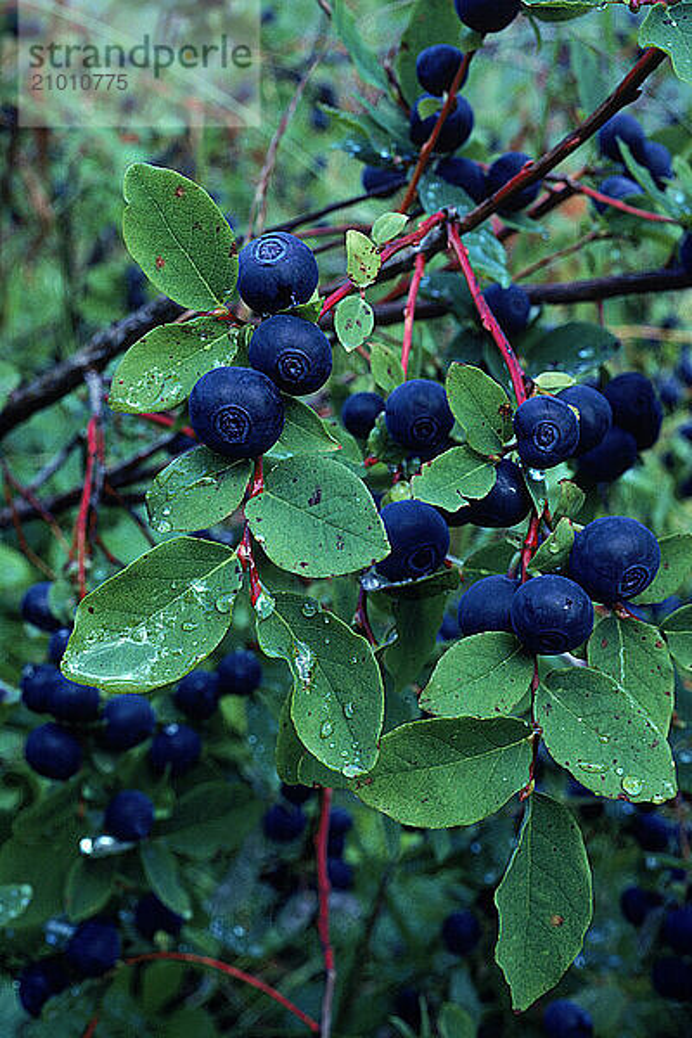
Taking depth into account, the blueberry @ (237, 412) and pixel (106, 815) are 0.09 m apart.
In camera coordinates, the green leaf @ (544, 902) has a depth of 0.14 m.
Of the two, pixel (106, 815) and the blueberry @ (237, 412), the farther is pixel (106, 815).
The real-world distance between pixel (244, 481) and the green leaf @ (544, 902) is approximately 0.05 m.
The actual distance between pixel (623, 554) and pixel (217, 578) is close to 0.04 m.
The depth of pixel (217, 578) is 0.15 m.
